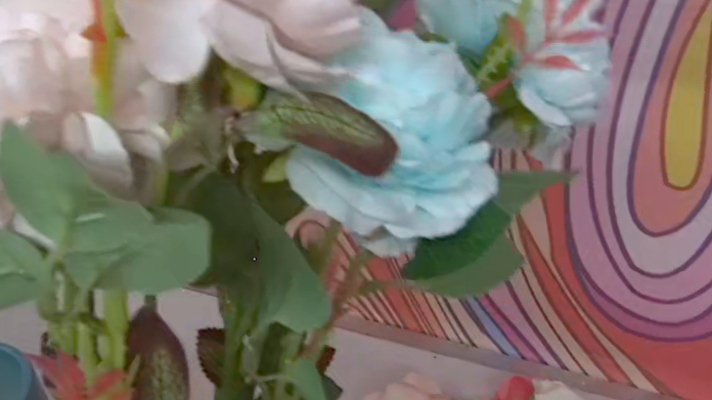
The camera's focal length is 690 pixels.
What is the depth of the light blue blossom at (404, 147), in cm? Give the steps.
Real size ≈ 5.5 cm
Endpoints: (363, 239), (450, 45)
Size in pixels = √((450 - 363)² + (239 - 45)²) = 213 px
Distance = focal length · real size / size in pixels = 690 · 5.5 / 213 = 17.8 cm
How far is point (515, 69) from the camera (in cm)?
22.1
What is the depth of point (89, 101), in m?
0.155
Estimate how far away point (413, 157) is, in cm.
18.0
